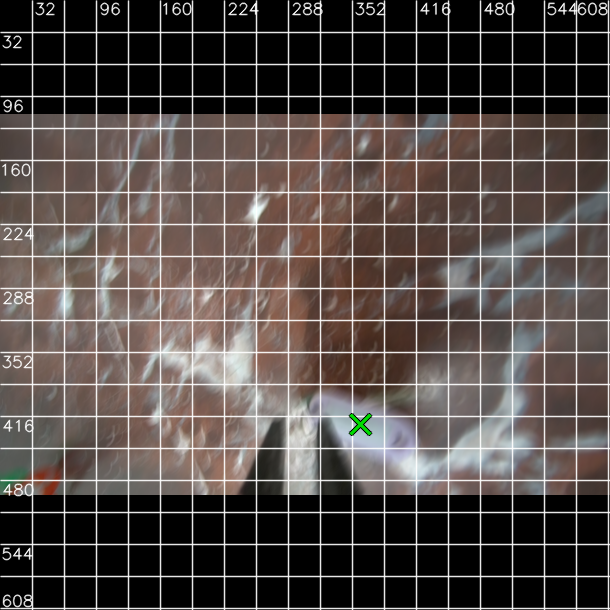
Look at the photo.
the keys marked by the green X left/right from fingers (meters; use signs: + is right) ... 0.030
